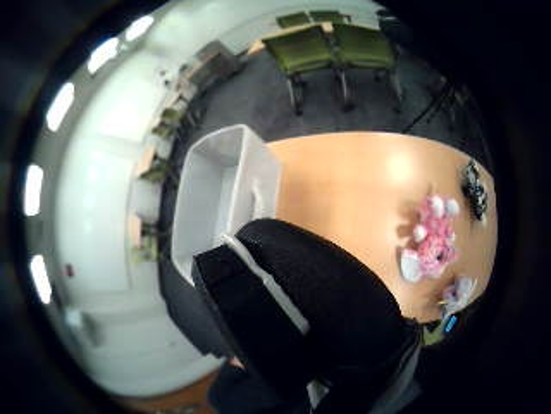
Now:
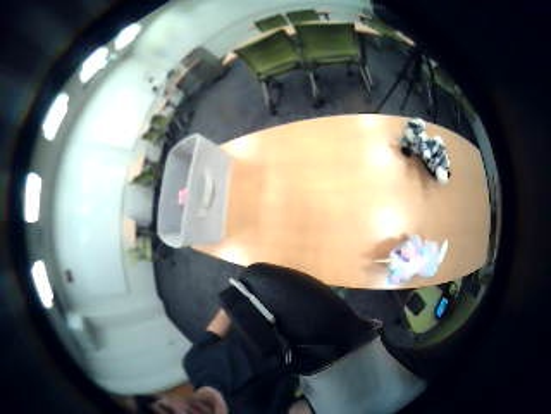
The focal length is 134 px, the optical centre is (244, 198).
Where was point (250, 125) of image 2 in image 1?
[271, 125]
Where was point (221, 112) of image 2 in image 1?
[238, 109]
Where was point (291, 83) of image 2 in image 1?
[317, 83]
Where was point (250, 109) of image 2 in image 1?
[271, 108]
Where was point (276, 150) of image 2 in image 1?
[343, 167]
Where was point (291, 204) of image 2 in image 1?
[361, 239]
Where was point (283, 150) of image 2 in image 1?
[352, 168]
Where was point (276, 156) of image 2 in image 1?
[344, 174]
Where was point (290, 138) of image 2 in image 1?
[359, 154]
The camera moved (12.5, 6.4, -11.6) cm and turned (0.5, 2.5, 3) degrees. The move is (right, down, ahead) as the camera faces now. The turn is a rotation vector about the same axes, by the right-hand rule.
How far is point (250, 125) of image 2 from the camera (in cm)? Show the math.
Match in image 1: (271, 125)
Lens distortion: too large to triangulate
Estimated depth ≈ 138.7 cm
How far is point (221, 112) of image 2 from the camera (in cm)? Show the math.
Match in image 1: (238, 109)
Lens distortion: too large to triangulate
Estimated depth ≈ 171.6 cm
